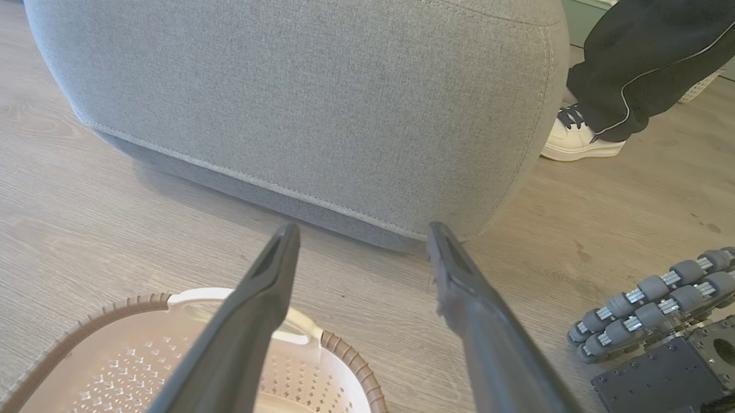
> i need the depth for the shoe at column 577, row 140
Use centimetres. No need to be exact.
71 centimetres
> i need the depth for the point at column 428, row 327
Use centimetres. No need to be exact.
42 centimetres
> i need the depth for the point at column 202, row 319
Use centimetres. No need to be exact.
24 centimetres
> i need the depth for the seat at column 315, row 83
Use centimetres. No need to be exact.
27 centimetres
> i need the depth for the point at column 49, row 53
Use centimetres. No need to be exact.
34 centimetres
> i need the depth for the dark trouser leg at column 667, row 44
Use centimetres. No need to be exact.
54 centimetres
